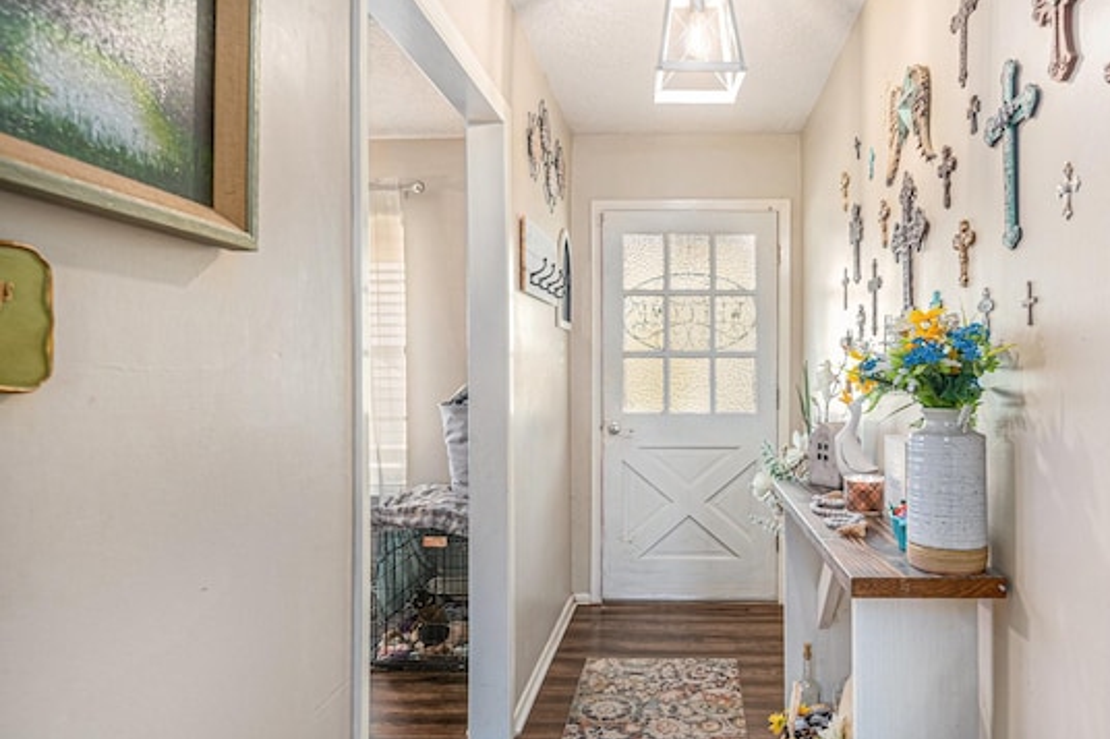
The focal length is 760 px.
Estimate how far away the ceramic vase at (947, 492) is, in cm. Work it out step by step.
Opposite edges: (947, 408), (947, 575)
Physical size ≈ 29.9 cm
Size in pixels = 575 - 408 = 167 px
Depth = focal length · physical size / size in pixels = 760 · 29.9 / 167 = 136.1 cm
